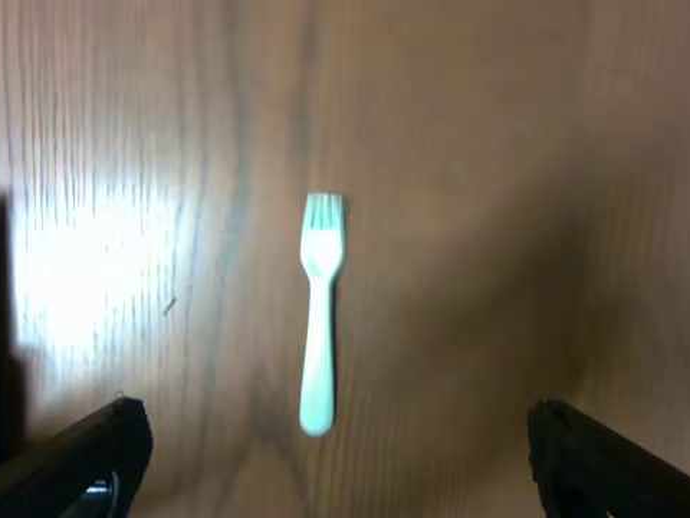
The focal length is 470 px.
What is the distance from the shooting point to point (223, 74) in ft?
0.973

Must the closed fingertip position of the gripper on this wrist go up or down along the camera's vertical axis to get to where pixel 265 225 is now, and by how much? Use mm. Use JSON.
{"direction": "up", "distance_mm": 56}

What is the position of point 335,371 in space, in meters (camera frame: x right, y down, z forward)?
(-0.007, 0.077, 0.318)

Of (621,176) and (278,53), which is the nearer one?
(278,53)

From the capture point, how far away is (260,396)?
315 mm

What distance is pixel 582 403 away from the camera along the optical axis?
1.106 ft

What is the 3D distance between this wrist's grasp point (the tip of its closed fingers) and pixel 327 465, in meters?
0.253

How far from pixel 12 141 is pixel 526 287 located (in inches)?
13.83

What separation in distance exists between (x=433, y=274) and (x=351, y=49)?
0.516 feet

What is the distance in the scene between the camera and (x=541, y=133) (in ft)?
1.046

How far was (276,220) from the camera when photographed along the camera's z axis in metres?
0.307

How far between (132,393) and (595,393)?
323 mm

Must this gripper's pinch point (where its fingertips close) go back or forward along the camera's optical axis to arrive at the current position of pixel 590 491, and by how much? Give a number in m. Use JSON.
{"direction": "back", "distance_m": 0.019}

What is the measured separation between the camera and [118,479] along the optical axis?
0.084m

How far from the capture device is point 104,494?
3.21 inches

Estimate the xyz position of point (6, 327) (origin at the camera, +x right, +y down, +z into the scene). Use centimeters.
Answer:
(-22.0, 4.4, 29.5)

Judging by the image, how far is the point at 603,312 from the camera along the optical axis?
333 millimetres

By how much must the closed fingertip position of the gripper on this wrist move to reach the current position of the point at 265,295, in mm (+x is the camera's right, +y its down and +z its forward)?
(-50, -9, 214)

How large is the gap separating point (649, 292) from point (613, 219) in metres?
0.060

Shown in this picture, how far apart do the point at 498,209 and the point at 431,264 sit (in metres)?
0.059

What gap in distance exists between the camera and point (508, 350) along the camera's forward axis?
0.328 m

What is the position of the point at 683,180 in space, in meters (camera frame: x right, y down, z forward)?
(0.238, -0.055, 0.331)

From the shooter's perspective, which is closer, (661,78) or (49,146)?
(49,146)

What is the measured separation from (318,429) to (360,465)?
0.041 m

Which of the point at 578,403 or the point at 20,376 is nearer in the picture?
the point at 20,376
